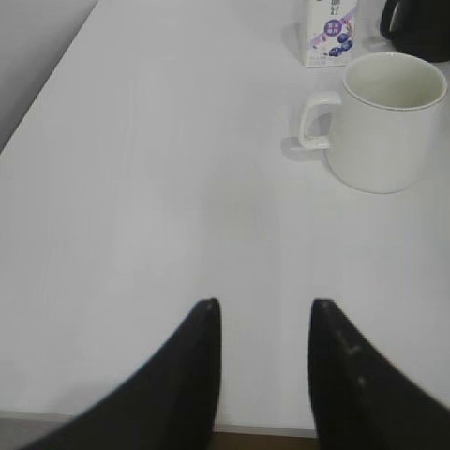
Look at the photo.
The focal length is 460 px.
Are the gripper and the cup at (379, 142) aligned to within 4.4 centimeters? Yes or no? Answer: no
Along the gripper's pointing direction, how far is the fingertip plane from the cup at (379, 142)? A rough figure will do. Answer: Approx. 26 centimeters.
